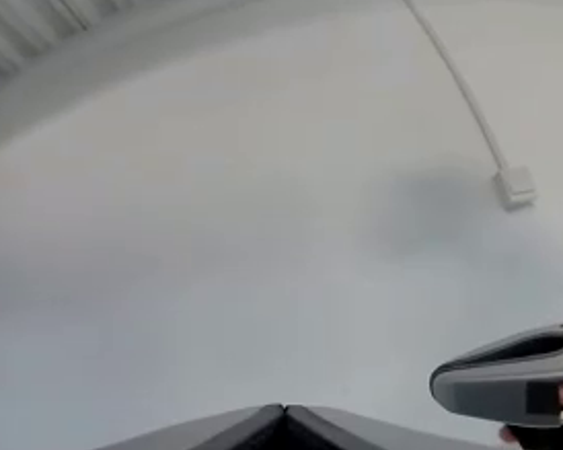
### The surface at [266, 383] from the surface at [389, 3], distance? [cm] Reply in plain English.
The surface at [389, 3] lies at a distance from the surface at [266, 383] of about 119.7 centimetres.

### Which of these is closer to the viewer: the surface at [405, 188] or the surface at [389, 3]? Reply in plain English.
Looking at the surface at [405, 188] and the surface at [389, 3], what sits nearer the lens is the surface at [405, 188].

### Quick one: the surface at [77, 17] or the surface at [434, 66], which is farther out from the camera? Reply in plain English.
Comparing how far the surface at [434, 66] and the surface at [77, 17] are from the camera, the farther is the surface at [77, 17].

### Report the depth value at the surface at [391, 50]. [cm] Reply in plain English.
The distance from the camera to the surface at [391, 50] is 83.8 centimetres.

